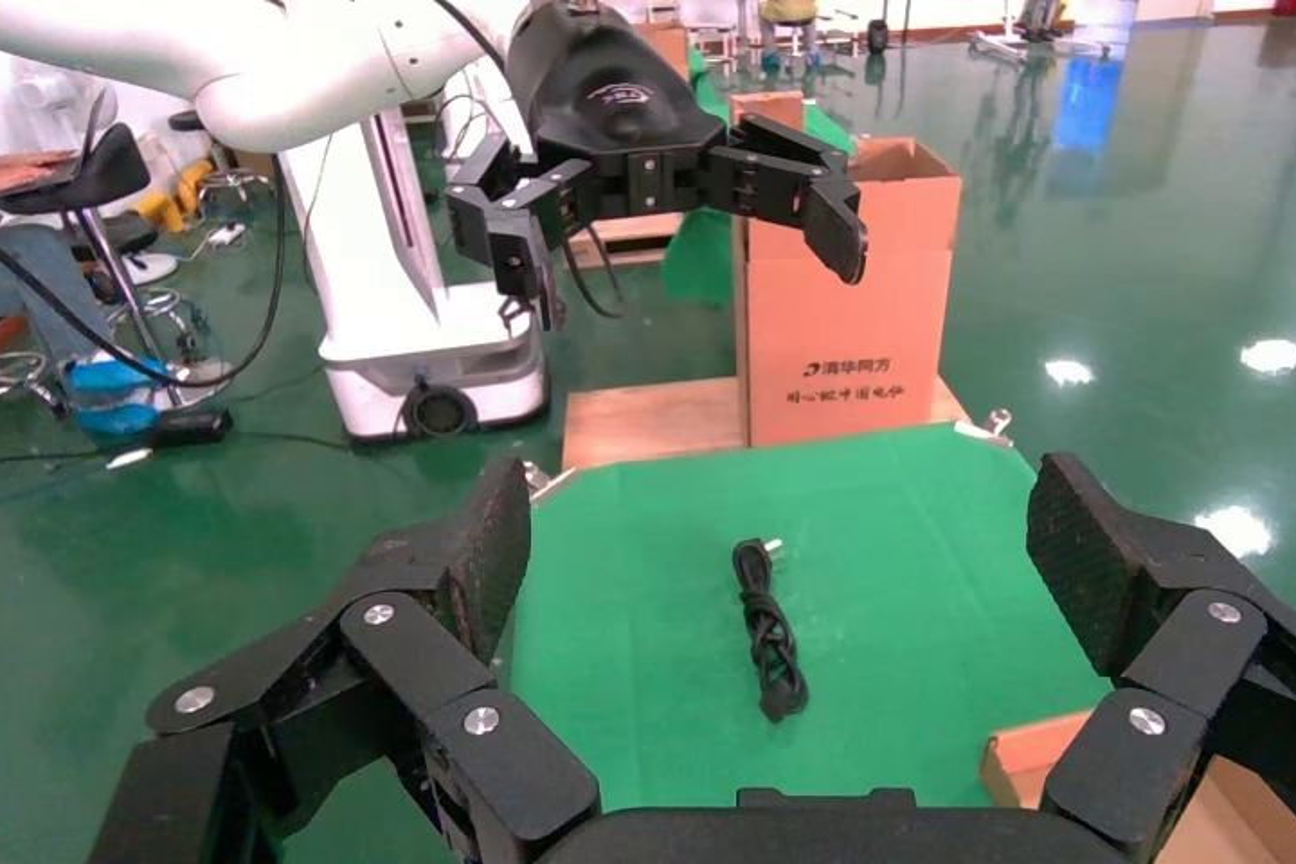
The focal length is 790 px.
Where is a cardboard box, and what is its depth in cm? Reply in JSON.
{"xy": [837, 341], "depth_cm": 158.8}
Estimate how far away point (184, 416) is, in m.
2.261
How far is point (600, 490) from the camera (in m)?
0.924
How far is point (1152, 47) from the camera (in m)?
5.712
